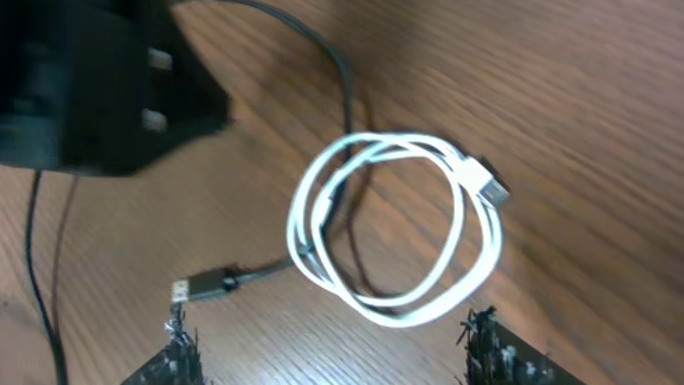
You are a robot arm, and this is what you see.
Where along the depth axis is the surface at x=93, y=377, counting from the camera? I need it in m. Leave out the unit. 0.272
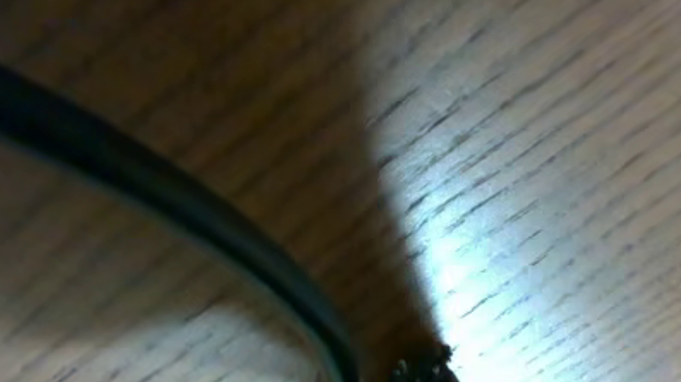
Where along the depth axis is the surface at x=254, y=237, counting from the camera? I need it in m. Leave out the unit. 0.073
